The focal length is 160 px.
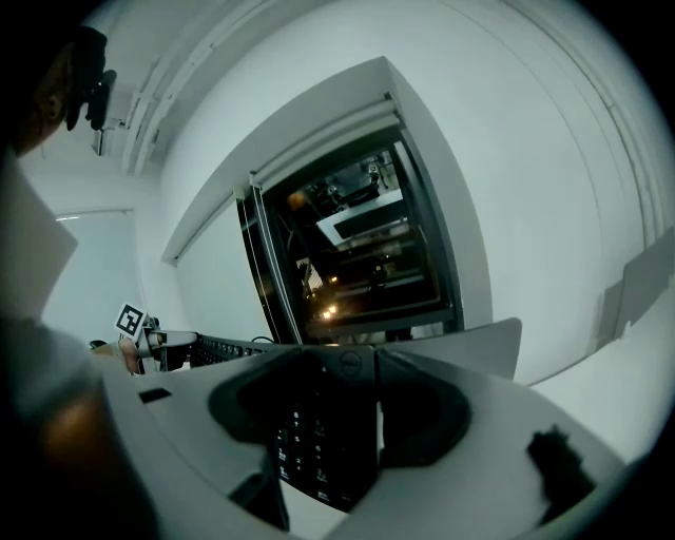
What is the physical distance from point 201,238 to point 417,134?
1347 mm

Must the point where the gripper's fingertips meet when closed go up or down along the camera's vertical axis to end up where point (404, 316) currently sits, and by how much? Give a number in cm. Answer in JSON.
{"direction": "down", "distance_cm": 14.9}

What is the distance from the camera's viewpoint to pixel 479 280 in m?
0.332

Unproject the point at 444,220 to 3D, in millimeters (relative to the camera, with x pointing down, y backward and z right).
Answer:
(-175, -491, 370)

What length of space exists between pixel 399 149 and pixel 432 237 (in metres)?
0.387

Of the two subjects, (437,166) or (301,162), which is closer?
(437,166)

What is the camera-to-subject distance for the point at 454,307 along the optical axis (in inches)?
21.47

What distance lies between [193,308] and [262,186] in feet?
4.160

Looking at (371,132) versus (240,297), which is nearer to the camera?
(371,132)

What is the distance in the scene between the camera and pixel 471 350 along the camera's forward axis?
241 mm

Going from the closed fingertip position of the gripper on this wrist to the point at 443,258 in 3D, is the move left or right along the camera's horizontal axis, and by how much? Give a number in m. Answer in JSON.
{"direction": "right", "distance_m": 0.401}

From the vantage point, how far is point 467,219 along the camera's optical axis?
0.319 meters

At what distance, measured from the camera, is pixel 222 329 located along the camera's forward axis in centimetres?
93.4

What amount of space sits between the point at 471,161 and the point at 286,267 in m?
0.798

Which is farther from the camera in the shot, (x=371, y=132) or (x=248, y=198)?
(x=248, y=198)

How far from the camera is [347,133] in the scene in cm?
52.5

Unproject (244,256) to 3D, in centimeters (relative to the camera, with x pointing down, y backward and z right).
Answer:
(-6.9, -74.1, -49.1)

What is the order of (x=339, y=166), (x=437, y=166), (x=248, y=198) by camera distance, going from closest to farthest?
1. (x=437, y=166)
2. (x=339, y=166)
3. (x=248, y=198)

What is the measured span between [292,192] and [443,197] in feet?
2.342

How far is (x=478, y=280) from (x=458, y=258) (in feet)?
0.466

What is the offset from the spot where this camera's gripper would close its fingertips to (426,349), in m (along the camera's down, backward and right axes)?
(0.081, -0.126, 0.153)

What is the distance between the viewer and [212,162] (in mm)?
550

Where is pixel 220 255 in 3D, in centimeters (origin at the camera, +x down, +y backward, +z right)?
(-8.6, -82.0, -71.2)

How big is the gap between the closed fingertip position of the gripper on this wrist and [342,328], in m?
0.687

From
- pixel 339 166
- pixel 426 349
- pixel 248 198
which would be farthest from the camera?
pixel 248 198

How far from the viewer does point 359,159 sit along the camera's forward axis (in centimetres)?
65.7

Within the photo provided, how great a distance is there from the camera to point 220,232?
0.800 meters
